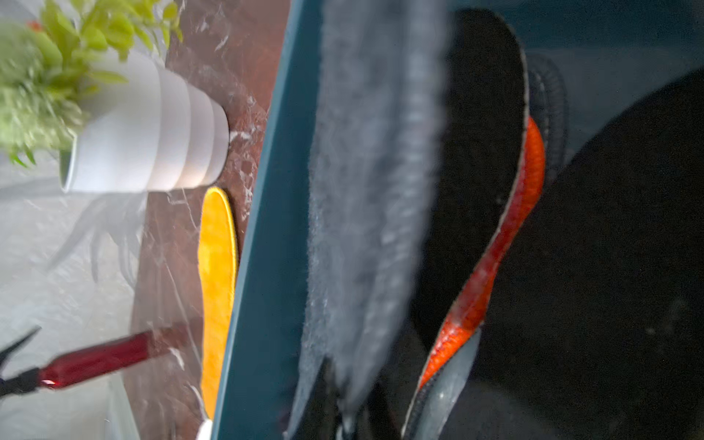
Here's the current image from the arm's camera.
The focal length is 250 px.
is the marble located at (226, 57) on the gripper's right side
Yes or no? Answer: No.
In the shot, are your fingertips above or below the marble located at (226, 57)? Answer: Below.
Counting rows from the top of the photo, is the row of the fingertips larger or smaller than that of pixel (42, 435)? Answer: Smaller.
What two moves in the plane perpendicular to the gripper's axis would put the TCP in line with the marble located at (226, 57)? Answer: Left: 5.2 inches / up: 4.6 inches.
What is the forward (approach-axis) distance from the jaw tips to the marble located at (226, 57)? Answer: 10.2 inches.
